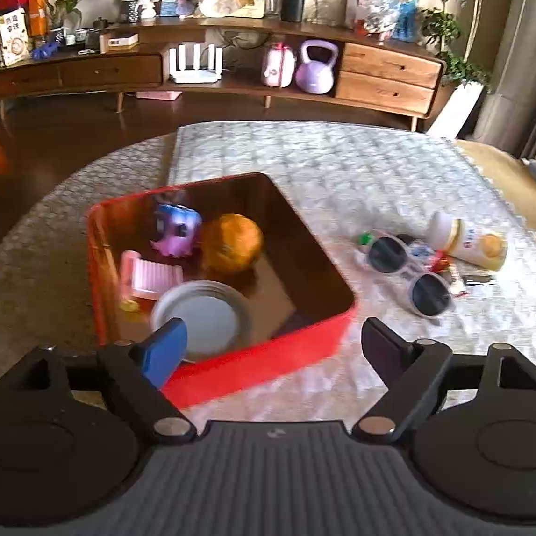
Hooking the purple toy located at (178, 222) and towing it rightward across the picture would take it which way, toward the centre or away from the centre?
Answer:
toward the centre
Counting pixel columns from the left edge, does the purple toy come after the middle column?
Answer:
no
